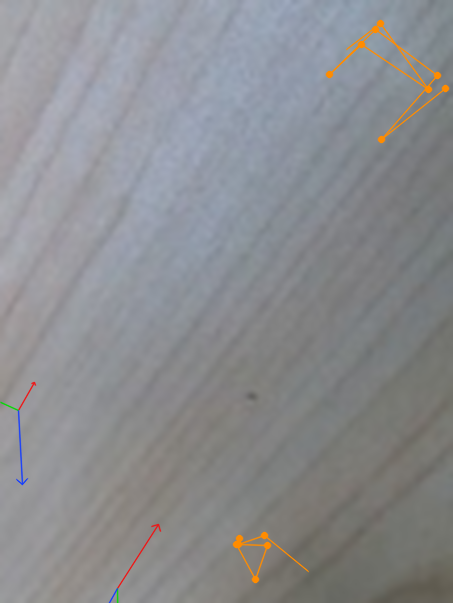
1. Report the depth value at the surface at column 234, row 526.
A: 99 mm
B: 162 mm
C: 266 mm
A
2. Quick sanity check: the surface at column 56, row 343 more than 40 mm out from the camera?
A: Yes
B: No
A
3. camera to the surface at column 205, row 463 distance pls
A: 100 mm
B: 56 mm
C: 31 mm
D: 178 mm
A
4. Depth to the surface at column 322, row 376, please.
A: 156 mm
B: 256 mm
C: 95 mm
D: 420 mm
C
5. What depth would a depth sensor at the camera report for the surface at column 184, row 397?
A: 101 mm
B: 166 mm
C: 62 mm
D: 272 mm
A
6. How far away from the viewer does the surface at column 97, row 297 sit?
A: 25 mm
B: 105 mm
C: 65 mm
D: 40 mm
B
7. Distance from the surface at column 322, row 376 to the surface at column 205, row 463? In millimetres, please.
17 mm
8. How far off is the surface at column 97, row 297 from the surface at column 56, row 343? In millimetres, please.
8 mm
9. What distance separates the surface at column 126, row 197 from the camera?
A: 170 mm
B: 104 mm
B
